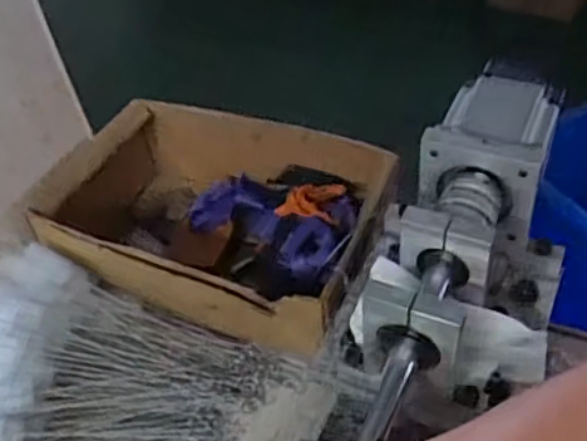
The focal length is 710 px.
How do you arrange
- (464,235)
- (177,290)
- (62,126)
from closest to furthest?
(464,235) < (177,290) < (62,126)

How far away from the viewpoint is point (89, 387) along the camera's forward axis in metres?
0.53

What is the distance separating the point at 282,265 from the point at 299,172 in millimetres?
128

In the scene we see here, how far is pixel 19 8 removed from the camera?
0.59m

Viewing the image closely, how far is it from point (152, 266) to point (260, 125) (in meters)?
0.19

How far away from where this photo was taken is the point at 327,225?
60.6 centimetres

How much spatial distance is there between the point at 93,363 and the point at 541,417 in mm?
337

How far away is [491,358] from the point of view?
486 mm

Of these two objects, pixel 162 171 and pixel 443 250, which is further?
pixel 162 171

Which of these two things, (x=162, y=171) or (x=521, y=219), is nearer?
(x=521, y=219)

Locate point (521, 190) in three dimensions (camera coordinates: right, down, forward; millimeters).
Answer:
(163, -22, 502)

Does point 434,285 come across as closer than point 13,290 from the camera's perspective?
Yes

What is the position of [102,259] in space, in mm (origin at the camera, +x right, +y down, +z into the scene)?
(-158, 32, 598)

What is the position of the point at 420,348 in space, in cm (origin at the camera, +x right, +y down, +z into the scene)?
(7.8, 7.9, 43.2)

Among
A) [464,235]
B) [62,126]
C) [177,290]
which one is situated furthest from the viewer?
[62,126]

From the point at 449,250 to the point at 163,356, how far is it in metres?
0.25

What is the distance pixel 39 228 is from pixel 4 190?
0.141ft

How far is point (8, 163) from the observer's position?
2.030 feet

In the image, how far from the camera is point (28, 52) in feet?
2.00

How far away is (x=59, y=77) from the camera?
0.65m

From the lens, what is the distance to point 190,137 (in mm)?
735

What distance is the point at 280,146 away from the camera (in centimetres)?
69.6

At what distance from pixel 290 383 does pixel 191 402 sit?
0.08 metres
